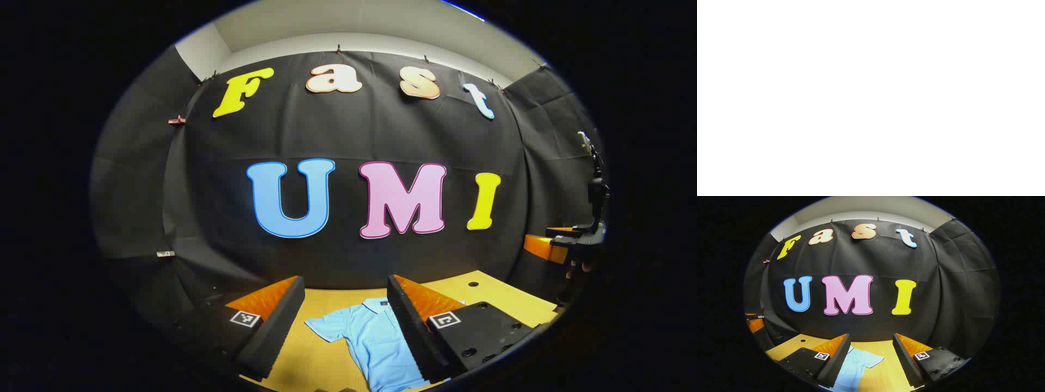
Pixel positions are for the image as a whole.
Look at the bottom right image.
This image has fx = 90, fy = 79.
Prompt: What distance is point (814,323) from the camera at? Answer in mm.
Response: 590

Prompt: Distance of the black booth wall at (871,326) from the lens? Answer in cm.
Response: 63.4

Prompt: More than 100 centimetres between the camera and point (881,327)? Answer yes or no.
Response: no

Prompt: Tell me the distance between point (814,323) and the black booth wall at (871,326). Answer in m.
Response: 0.481

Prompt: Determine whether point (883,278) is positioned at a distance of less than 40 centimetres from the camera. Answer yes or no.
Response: no

